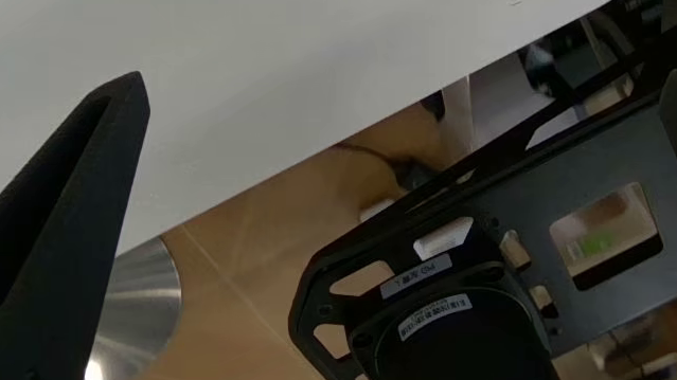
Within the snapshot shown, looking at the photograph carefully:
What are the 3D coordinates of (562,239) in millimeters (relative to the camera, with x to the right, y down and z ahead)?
(123, 27, 376)

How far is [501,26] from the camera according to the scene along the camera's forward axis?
29.1 cm

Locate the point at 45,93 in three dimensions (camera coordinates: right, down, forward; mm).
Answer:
(-120, -40, 281)

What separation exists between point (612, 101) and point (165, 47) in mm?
221

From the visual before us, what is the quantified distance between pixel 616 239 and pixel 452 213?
10.4 centimetres

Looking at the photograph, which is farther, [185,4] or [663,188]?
[663,188]

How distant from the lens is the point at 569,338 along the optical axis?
15.78 inches

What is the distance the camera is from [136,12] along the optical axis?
0.266 m

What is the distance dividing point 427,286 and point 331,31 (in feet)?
0.473

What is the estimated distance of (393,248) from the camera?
35.6cm

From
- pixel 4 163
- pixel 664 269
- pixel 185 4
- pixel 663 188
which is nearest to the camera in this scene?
pixel 185 4

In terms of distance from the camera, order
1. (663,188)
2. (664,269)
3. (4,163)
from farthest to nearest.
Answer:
(664,269), (663,188), (4,163)

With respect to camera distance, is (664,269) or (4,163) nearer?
(4,163)

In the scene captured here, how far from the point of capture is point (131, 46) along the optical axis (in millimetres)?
274

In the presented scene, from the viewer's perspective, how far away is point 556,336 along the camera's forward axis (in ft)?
1.309

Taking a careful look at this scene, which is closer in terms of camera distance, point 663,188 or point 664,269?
point 663,188

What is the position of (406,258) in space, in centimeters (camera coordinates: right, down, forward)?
(3.5, 3.5, 35.7)

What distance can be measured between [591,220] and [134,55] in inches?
10.01

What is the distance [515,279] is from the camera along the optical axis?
0.363 meters

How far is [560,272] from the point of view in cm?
37.7

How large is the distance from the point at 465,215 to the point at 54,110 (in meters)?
0.199

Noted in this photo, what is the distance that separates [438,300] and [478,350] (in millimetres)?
33

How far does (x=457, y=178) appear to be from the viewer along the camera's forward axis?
36.1 centimetres
